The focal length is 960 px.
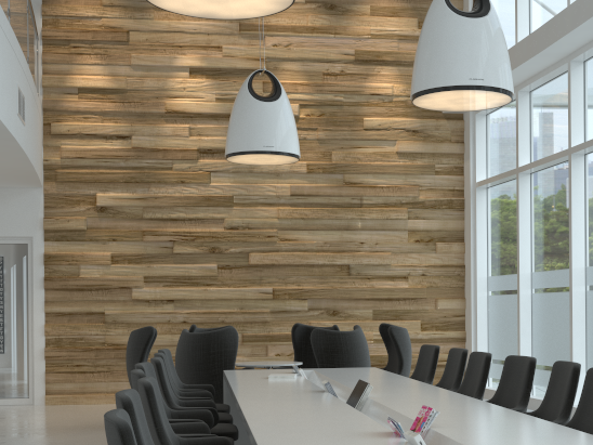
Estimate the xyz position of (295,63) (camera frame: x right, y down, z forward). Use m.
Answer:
(0.01, -2.33, 14.52)

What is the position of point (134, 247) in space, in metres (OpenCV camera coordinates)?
(-2.32, 0.37, 14.13)

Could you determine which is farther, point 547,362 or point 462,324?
point 462,324

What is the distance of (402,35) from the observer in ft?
48.0

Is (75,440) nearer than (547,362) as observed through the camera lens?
Yes

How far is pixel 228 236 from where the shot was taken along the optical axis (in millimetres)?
14176

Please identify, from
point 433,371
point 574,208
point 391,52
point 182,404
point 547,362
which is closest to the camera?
point 182,404

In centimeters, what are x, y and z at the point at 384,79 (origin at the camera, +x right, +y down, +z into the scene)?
(133, -213, 1458)

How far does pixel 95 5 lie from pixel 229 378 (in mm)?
7965

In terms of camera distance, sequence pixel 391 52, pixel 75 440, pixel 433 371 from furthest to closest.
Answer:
1. pixel 391 52
2. pixel 75 440
3. pixel 433 371

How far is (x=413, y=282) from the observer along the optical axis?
14333 millimetres

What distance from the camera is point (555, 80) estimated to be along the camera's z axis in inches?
473

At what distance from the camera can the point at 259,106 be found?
1115 cm

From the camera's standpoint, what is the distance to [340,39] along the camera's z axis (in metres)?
14.6

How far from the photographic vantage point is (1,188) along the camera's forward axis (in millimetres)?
14089

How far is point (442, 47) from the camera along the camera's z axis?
7.93 metres

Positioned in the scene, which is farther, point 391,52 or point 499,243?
point 391,52

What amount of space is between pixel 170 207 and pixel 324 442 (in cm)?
1036

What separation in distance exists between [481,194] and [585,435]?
10273 millimetres

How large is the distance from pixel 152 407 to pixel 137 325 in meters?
9.49

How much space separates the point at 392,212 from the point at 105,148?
13.9 feet

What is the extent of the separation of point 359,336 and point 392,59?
5.85 metres

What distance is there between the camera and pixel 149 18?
14.4 metres
